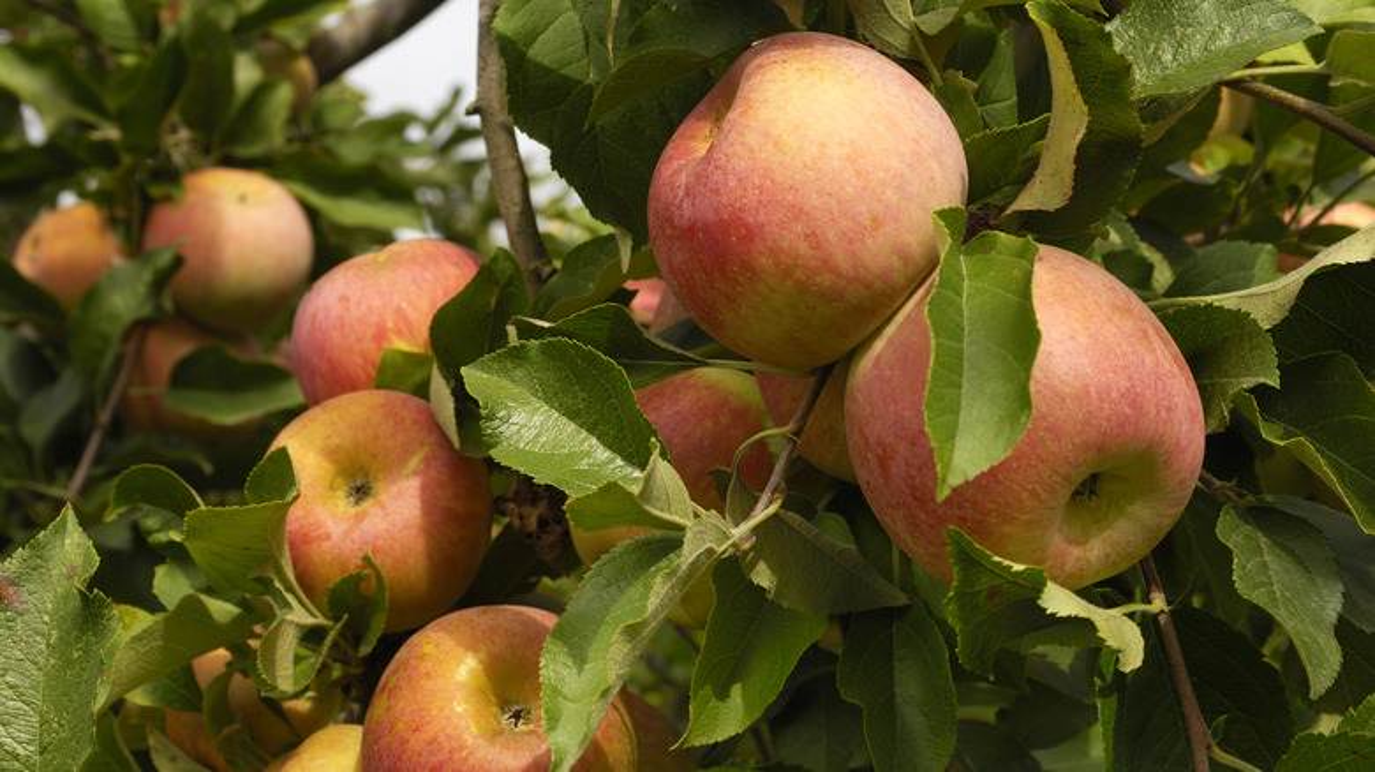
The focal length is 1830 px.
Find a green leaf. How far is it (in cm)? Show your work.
Location: (981, 351)
Opposite edges: (963, 482), (991, 231)
Apparent span = sqrt((991 - 963)^2 + (482 - 231)^2) = 253 px
Actual span ≈ 5.2 cm
Depth = focal length * actual span / apparent span = 1830 * 5.2 / 253 = 37.6 cm
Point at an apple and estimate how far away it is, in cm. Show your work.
Location: (1067, 445)
Opposite edges: (855, 462), (1201, 409)
Apparent span = sqrt((1201 - 855)^2 + (462 - 409)^2) = 350 px
Actual span ≈ 8.0 cm
Depth = focal length * actual span / apparent span = 1830 * 8.0 / 350 = 41.8 cm
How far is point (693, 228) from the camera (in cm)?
44.0
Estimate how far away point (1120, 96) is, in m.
0.43
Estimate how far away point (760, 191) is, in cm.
42.7
